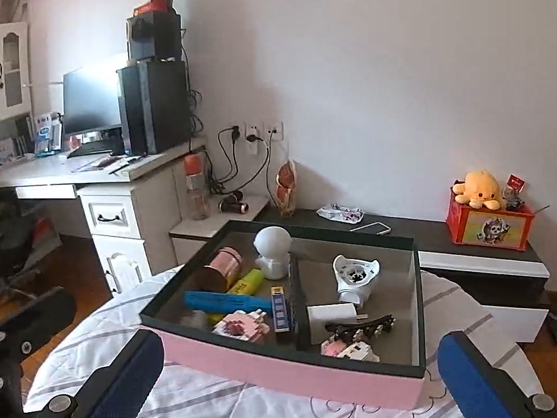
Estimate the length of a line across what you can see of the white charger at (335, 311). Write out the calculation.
Actual size ≈ 4.9 cm
Edge pixels: (308, 319), (354, 307)
Size in pixels = √((354 − 308)² + (319 − 307)²) = 48 px
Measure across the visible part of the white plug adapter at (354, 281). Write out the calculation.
Actual size ≈ 4.6 cm
Edge pixels: (336, 279), (375, 285)
Size in pixels = √((375 − 336)² + (285 − 279)²) = 39 px
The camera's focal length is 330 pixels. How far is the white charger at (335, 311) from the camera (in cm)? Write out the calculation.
Depth = focal length × actual size / size in pixels = 330 × 4.9 / 48 = 33.7 cm
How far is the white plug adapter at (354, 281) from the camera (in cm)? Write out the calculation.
Depth = focal length × actual size / size in pixels = 330 × 4.6 / 39 = 38.9 cm
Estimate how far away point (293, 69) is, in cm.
120.6
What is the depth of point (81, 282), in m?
1.633
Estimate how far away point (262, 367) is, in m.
0.280
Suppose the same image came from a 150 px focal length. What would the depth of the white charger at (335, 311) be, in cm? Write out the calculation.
Depth = focal length × actual size / size in pixels = 150 × 4.9 / 48 = 15.3 cm
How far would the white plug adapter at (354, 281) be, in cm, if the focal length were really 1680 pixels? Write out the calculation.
Depth = focal length × actual size / size in pixels = 1680 × 4.6 / 39 = 198.2 cm
